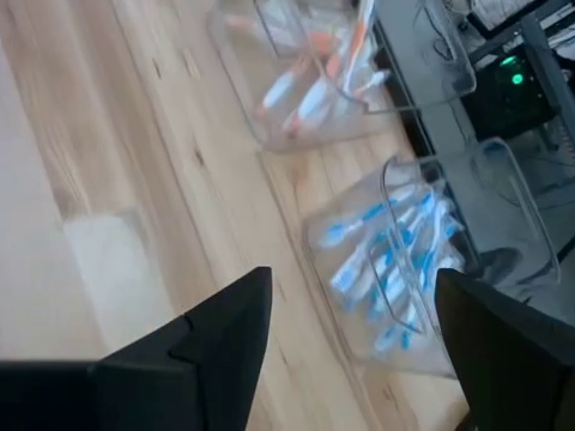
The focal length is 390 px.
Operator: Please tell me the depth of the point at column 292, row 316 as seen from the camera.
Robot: Roughly 31.5 cm.
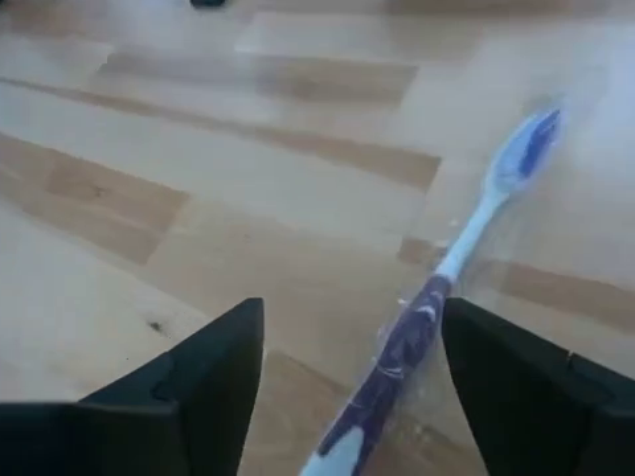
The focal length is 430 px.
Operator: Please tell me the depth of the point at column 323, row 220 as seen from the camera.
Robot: Roughly 16.2 cm.
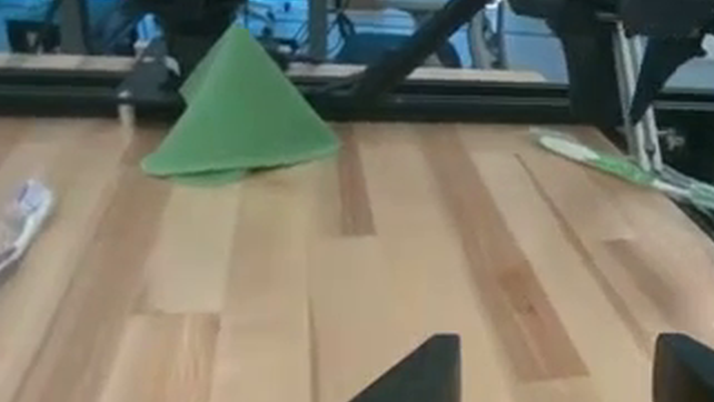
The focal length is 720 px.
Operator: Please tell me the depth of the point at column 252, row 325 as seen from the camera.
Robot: Roughly 37.9 cm.
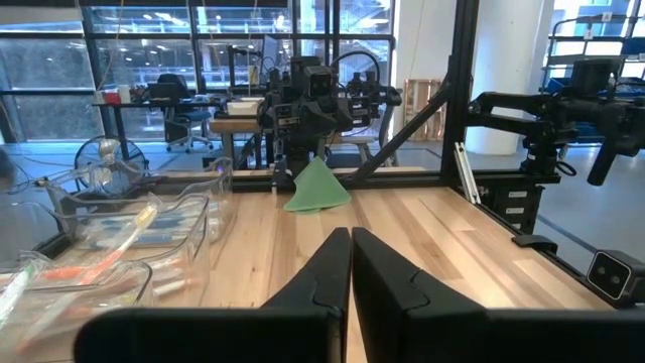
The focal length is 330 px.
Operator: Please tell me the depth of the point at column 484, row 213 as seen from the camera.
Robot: Roughly 63.1 cm.
